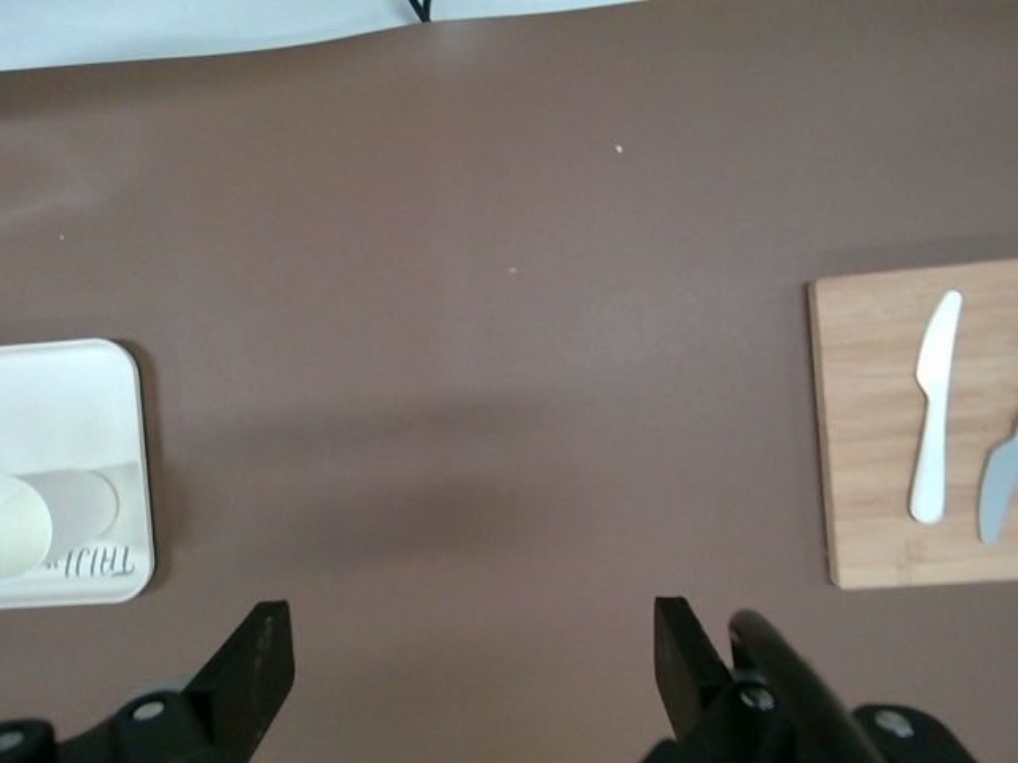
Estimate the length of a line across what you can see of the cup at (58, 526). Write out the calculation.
Real size ≈ 6.5 cm
Endpoints: (58, 471), (58, 557)
Size in pixels = 557 − 471 = 86 px
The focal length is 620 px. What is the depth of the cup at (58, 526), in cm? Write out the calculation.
Depth = focal length × real size ÷ size in pixels = 620 × 6.5 ÷ 86 = 46.9 cm
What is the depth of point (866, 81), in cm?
46.7
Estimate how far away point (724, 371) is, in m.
0.48
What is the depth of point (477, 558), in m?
0.50
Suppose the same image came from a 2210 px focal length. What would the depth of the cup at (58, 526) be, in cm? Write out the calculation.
Depth = focal length × real size ÷ size in pixels = 2210 × 6.5 ÷ 86 = 167.0 cm
